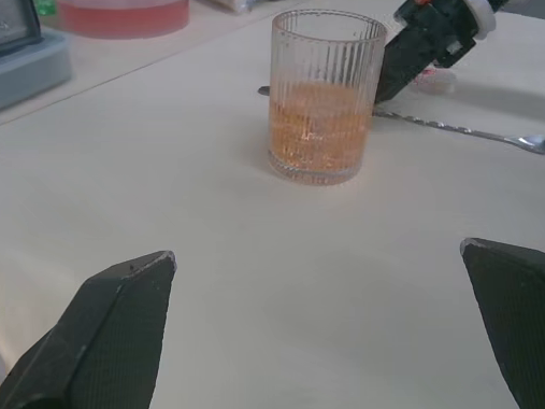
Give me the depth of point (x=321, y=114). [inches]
10.1 inches

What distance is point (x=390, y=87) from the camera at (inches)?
13.7 inches

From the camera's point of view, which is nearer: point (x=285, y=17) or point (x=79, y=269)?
point (x=79, y=269)

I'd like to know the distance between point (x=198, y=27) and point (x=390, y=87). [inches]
11.8 inches

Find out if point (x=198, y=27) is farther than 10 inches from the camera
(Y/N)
Y

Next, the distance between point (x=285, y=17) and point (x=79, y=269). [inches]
7.5 inches

